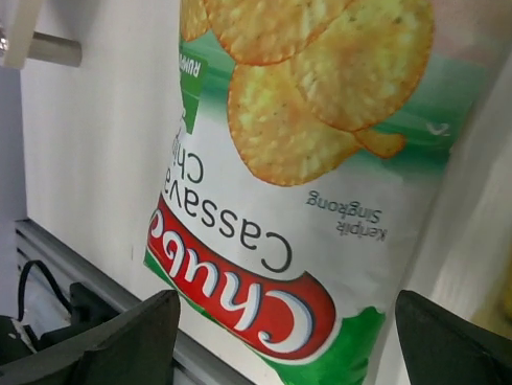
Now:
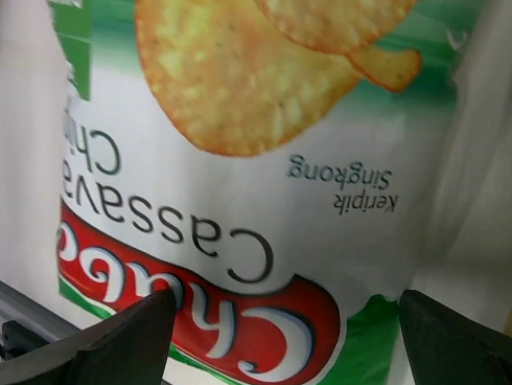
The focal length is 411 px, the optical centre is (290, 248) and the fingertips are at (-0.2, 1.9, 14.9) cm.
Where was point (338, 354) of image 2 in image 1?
[331, 341]
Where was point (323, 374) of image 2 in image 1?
[318, 354]
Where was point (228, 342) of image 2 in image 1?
[253, 315]
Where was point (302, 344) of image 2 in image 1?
[304, 325]
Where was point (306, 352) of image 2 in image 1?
[307, 332]
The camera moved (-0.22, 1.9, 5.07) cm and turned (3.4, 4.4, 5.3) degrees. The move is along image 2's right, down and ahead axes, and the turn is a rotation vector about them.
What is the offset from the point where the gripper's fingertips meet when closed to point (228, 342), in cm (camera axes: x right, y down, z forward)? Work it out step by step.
Same point in image 1: (253, 315)
Lens distortion: too large to triangulate
Depth ≈ 14.0 cm
Right of the camera = (x - centre x) * depth / focal length = (228 - 290) * 14.0 / 411 = -2.1 cm
Down from the camera = (y - centre y) * depth / focal length = (342 - 248) * 14.0 / 411 = 3.2 cm
From the fingertips = (right, down, depth) - fingertips = (-2.1, 3.2, 14.0) - (-0.2, 1.9, 14.9) = (-1.9, 1.3, -0.9) cm
If I closed now, would that point be between the fingertips? yes
